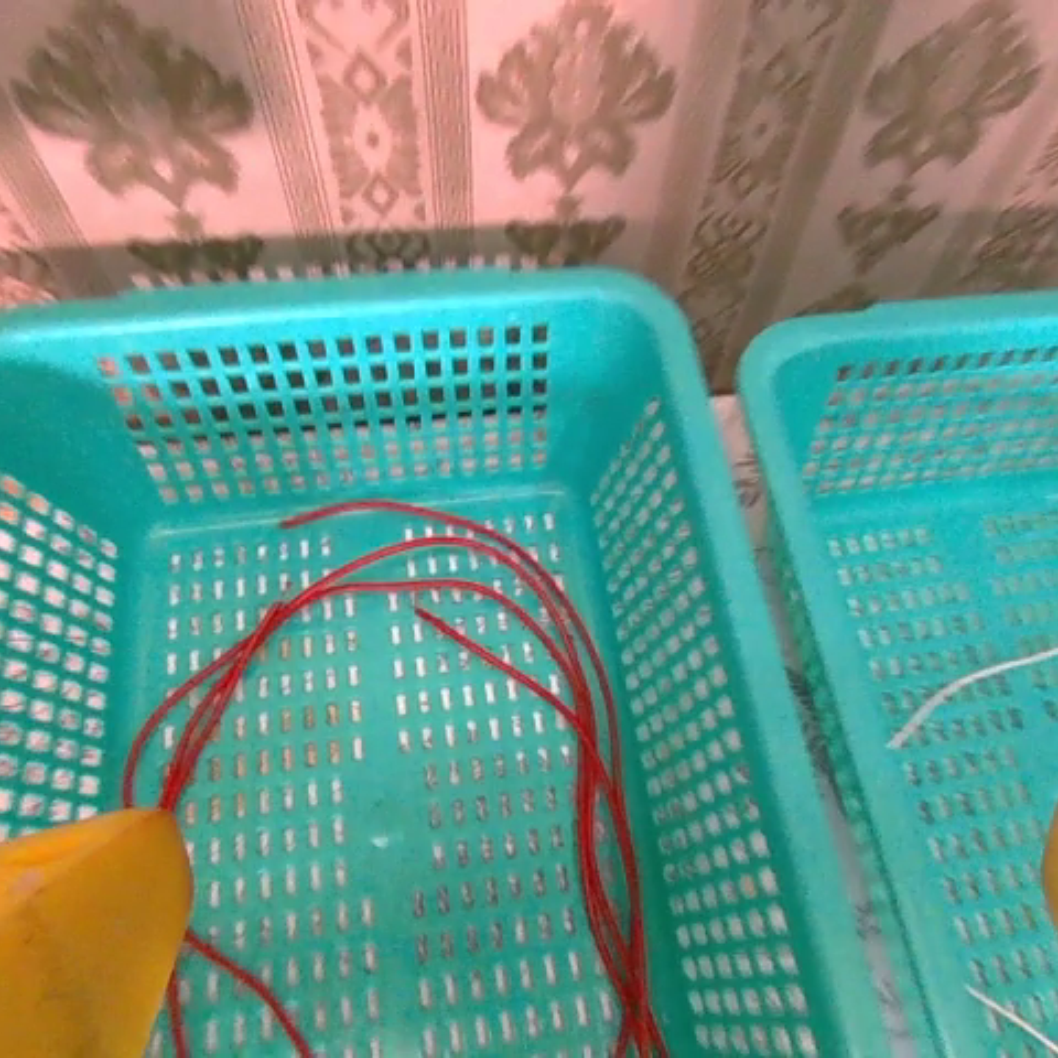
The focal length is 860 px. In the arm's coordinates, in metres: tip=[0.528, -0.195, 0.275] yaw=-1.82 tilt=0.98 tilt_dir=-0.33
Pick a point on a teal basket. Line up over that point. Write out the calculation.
Teal basket: pixel (984, 463)
Going straight down, the gripper lands at: (527, 966)
Error right in the image ≈ 0.208 m
Error up in the image ≈ 0.212 m
Image right, in the arm's axes = (cos(yaw), sin(yaw)) = (cos(-1.82), sin(-1.82)) = (-0.247, -0.969)
Image up, in the arm's axes = (-sin(yaw), cos(yaw)) = (0.969, -0.247)
Move = error right × image right + error up × image up = 0.208 × (-0.247, -0.969) + 0.212 × (0.969, -0.247) = (0.154, -0.254) m
Target = tip + move = (0.528, -0.195) + (0.154, -0.254) = (0.682, -0.449) m
Distance to move = √(0.154² + (-0.254)²) = 0.297 m
Lined up to begin with (within 0.02 m)? 0.297 ≥ 0.02, so no
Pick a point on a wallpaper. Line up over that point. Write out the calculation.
Wallpaper: pixel (779, 159)
Going straight down, the gripper lands at: (527, 966)
Error right in the image ≈ 0.082 m
Error up in the image ≈ 0.274 m
Image right, in the arm's axes = (cos(yaw), sin(yaw)) = (cos(-1.82), sin(-1.82)) = (-0.247, -0.969)
Image up, in the arm's axes = (-sin(yaw), cos(yaw)) = (0.969, -0.247)
Move = error right × image right + error up × image up = 0.082 × (-0.247, -0.969) + 0.274 × (0.969, -0.247) = (0.245, -0.147) m
Target = tip + move = (0.528, -0.195) + (0.245, -0.147) = (0.773, -0.342) m
Distance to move = √(0.245² + (-0.147)²) = 0.286 m
Lined up to begin with (within 0.02 m)? 0.286 ≥ 0.02, so no
